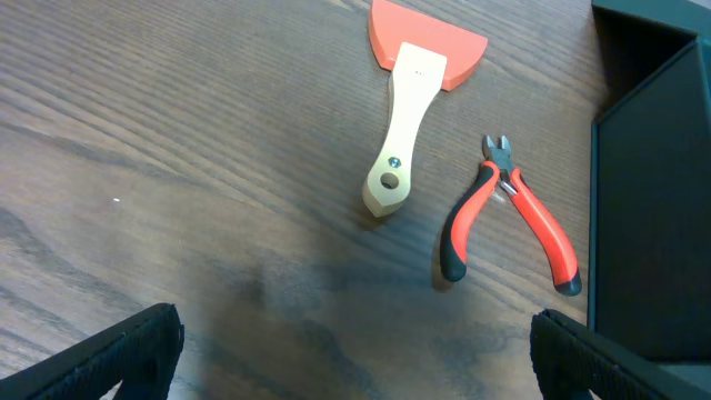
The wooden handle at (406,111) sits 15.7 cm from the gripper's fingertips.
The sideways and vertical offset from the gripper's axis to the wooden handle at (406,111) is 2.9 cm to the right and 2.4 cm up.
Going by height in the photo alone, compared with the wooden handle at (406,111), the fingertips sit lower.
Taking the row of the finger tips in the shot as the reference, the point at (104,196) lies above it.
